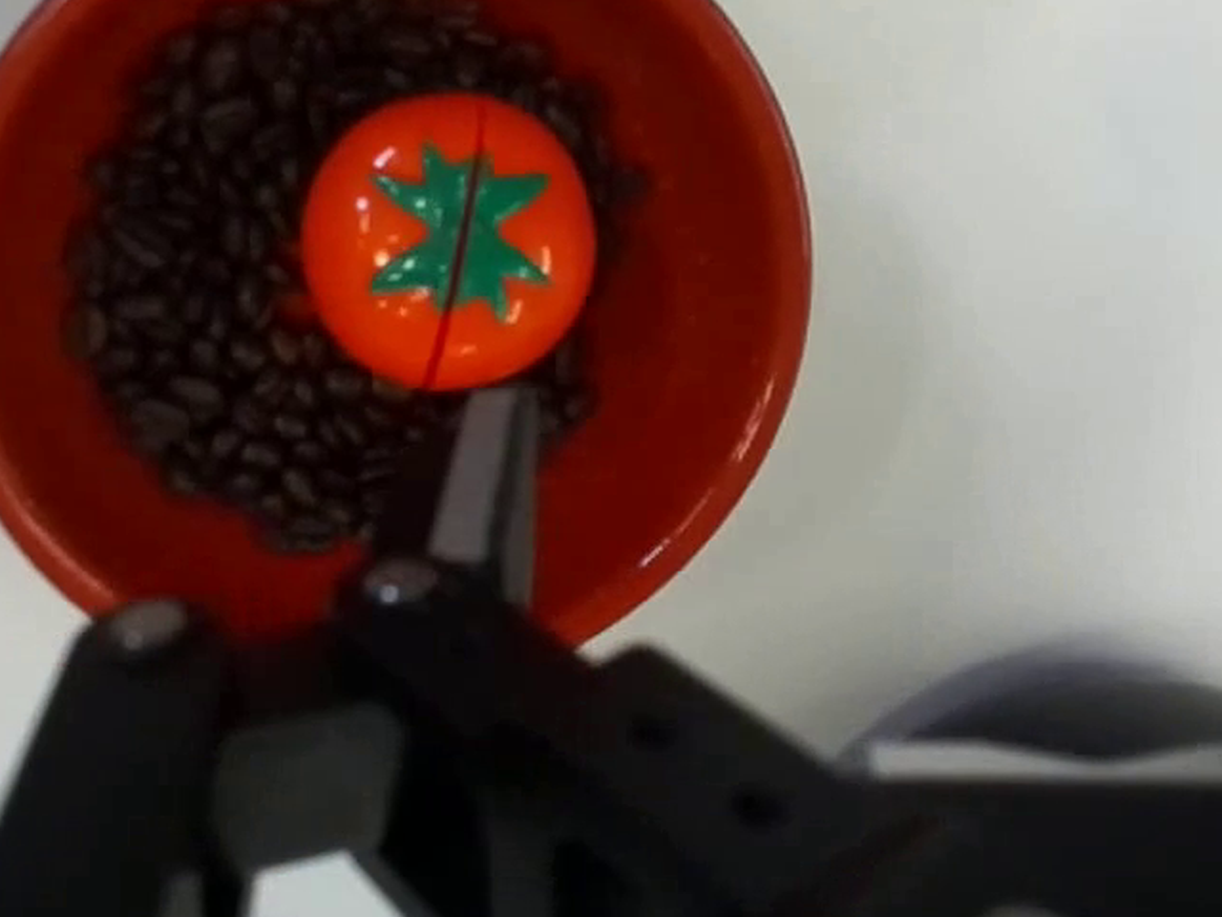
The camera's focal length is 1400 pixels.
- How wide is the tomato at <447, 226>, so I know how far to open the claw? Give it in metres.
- My estimate is 0.054 m.
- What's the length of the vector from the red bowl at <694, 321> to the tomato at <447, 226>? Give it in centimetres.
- I get 6.8 cm.
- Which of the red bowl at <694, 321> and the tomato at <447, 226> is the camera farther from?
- My answer is the red bowl.
